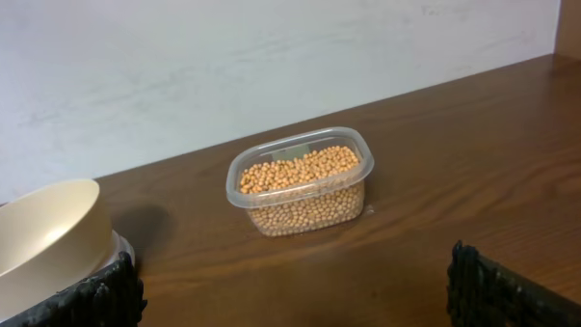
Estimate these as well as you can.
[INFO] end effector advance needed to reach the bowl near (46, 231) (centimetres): 24.6
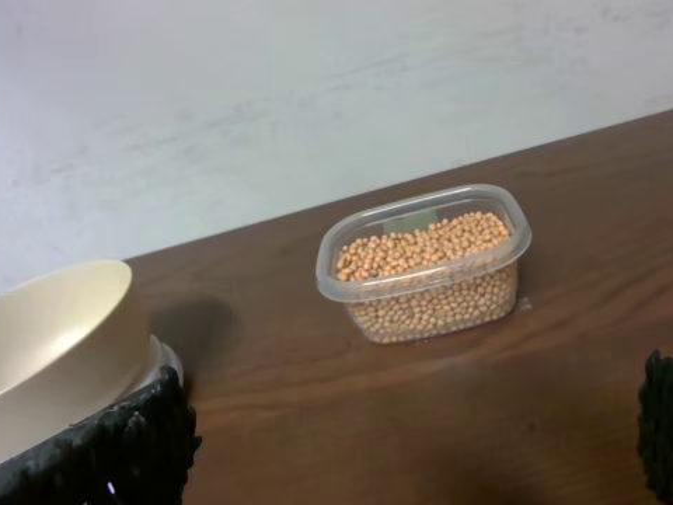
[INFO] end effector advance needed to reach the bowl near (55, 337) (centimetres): 24.5
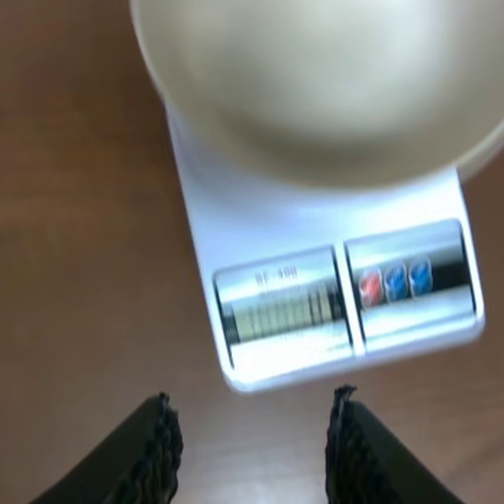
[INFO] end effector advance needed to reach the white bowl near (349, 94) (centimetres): 18.8
